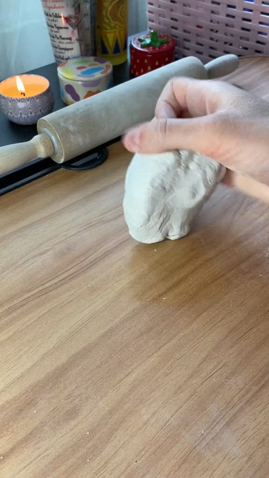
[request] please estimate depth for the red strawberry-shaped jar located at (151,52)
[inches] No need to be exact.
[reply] From where the picture was taken, the red strawberry-shaped jar located at (151,52) is about 37 in away.
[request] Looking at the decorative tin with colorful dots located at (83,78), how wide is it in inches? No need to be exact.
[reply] The decorative tin with colorful dots located at (83,78) has a width of 3 in.
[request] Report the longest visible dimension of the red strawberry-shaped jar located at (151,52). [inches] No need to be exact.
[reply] The span of the red strawberry-shaped jar located at (151,52) along its longest direction is 3 in.
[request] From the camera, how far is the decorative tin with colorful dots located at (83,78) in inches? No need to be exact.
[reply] Along the camera's viewing axis, the decorative tin with colorful dots located at (83,78) is 34 in out.
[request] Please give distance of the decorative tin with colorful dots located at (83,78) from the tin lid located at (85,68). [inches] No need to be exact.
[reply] The segment joining the decorative tin with colorful dots located at (83,78) and the tin lid located at (85,68) has a length of 1 in.
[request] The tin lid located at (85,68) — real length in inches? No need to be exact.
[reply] The overall length of the tin lid located at (85,68) works out to 3 in.
